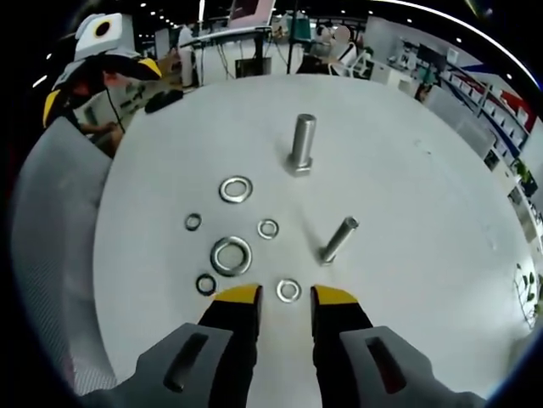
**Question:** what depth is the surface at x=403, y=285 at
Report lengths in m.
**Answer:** about 0.127 m

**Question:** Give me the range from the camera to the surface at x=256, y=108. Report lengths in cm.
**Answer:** about 29.6 cm

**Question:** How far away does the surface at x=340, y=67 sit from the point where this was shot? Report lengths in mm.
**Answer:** about 1426 mm

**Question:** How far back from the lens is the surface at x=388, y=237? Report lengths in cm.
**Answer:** about 15.7 cm

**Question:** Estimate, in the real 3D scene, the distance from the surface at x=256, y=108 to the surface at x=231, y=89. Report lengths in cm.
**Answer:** about 15.5 cm

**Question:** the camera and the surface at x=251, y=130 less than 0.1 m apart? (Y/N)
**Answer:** N

